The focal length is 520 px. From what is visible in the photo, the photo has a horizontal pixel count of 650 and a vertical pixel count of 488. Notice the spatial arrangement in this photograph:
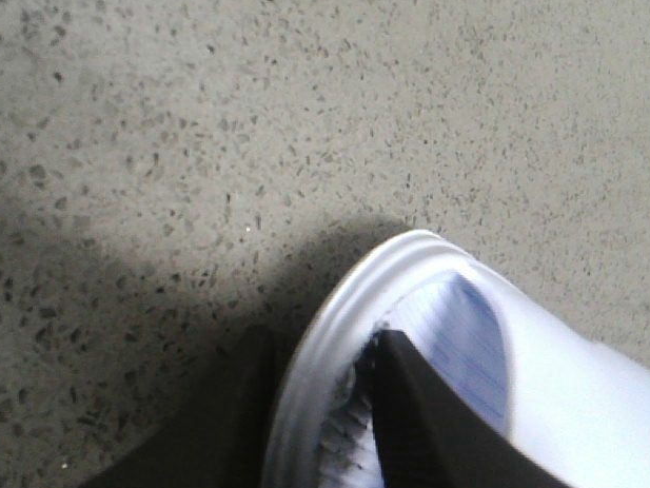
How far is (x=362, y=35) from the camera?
152 millimetres

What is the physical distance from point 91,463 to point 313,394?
46mm

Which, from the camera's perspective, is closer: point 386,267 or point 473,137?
point 386,267

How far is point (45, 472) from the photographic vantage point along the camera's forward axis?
10.1cm

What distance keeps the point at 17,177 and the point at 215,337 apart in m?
0.053

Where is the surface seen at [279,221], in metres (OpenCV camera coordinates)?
(-0.012, -0.006, 0.134)

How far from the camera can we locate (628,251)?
0.916 feet

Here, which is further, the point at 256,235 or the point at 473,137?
the point at 473,137

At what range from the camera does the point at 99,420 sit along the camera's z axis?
4.21 inches

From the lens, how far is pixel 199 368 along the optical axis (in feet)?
0.396

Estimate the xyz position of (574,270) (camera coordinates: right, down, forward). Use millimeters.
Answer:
(114, 12, 240)

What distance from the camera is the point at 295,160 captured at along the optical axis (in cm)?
13.7

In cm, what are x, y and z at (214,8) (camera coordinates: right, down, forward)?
(-2.6, -5.5, 12.1)

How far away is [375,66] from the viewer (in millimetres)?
156

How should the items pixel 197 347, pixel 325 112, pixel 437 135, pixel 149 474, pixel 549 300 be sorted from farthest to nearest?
pixel 549 300 > pixel 437 135 > pixel 325 112 > pixel 197 347 > pixel 149 474

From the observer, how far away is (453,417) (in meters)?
0.082

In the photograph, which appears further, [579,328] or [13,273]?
[579,328]

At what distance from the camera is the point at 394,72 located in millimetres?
161

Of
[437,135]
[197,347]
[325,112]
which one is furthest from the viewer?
[437,135]

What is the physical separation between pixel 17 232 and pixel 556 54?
222 mm

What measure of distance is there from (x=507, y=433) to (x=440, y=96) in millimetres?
107

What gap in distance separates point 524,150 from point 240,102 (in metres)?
0.133

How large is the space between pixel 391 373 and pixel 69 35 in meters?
0.090
